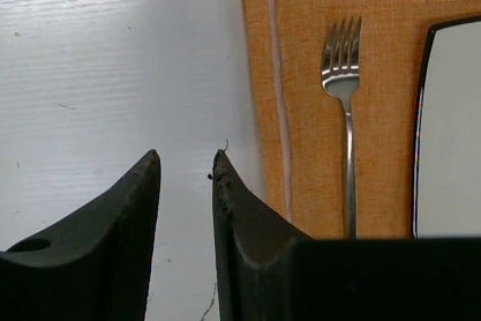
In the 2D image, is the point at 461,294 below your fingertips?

yes

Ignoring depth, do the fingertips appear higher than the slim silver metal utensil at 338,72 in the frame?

no

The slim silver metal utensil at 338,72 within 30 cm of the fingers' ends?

yes

